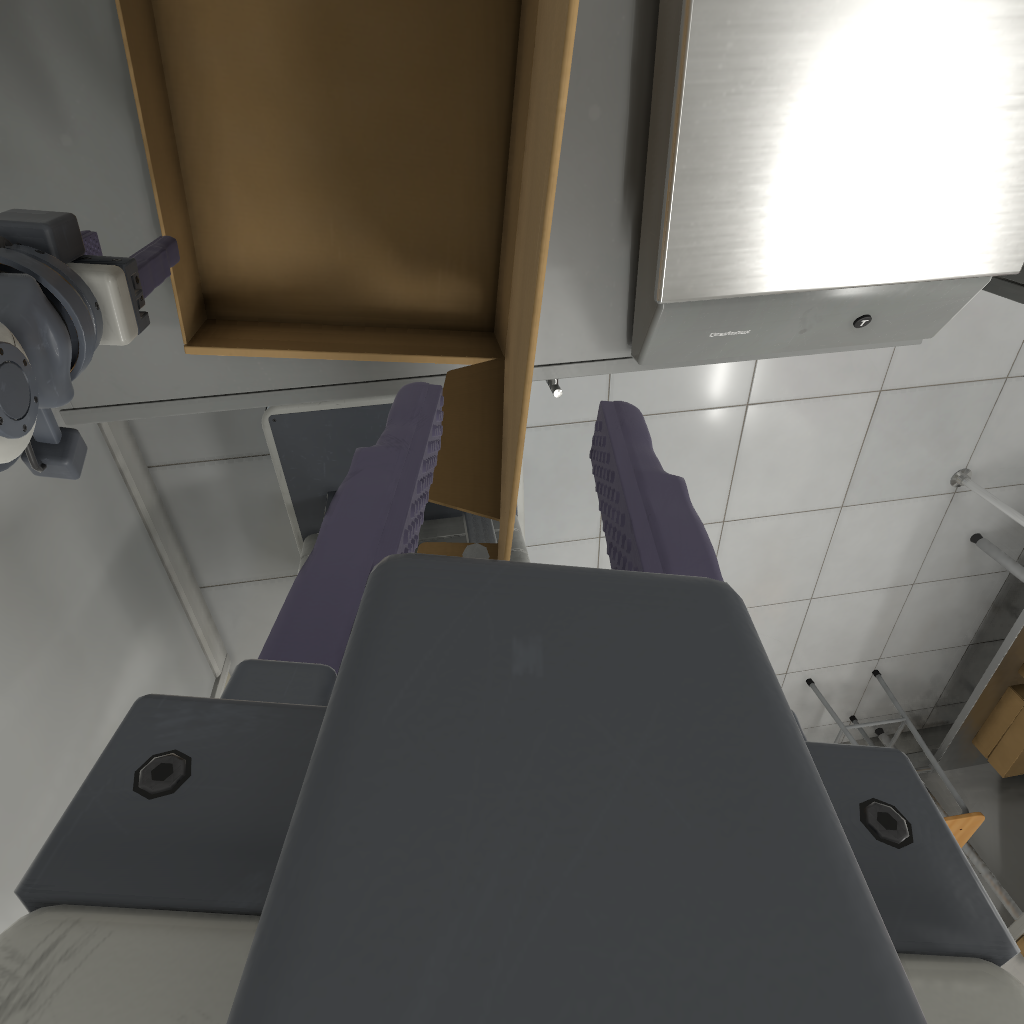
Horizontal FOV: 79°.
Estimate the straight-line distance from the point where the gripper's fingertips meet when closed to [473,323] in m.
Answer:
0.53

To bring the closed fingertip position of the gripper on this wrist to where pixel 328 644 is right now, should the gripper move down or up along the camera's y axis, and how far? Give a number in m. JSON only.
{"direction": "down", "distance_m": 0.042}

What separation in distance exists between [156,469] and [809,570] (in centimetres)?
203.5

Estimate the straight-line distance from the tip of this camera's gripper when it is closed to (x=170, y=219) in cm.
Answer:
50.1

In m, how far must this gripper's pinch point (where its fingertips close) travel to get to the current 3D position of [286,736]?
0.12

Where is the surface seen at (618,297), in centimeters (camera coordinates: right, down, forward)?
(11.6, -23.3, 67.1)

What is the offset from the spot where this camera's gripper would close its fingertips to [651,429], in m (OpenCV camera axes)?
(0.385, -0.204, 1.548)

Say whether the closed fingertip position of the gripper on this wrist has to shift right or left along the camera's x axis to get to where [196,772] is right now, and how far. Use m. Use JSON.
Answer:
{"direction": "left", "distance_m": 0.031}

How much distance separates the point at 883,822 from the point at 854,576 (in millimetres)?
2451

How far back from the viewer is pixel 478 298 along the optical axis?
2.116 ft

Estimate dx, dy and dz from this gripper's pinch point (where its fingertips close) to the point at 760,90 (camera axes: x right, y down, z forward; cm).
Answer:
(19.5, -30.9, 32.1)

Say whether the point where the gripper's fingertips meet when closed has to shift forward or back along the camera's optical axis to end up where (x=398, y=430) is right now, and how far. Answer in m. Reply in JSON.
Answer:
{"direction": "back", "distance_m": 0.030}

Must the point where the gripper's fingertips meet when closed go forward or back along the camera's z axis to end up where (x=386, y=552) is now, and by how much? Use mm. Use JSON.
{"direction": "back", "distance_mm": 65}

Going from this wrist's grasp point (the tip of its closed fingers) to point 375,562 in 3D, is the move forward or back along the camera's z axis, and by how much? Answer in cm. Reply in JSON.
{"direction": "back", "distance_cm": 6.7}

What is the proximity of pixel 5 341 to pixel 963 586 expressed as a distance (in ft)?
9.32

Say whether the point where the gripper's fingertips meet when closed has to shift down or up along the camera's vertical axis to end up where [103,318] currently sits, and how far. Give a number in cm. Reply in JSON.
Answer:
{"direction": "up", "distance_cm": 7.9}

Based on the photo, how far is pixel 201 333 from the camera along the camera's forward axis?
1.903 ft

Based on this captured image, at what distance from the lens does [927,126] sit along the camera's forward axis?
1.717ft

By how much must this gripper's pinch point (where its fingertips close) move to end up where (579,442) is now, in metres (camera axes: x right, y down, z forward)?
(0.184, -0.167, 1.534)

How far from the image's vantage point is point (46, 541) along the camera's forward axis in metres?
1.14
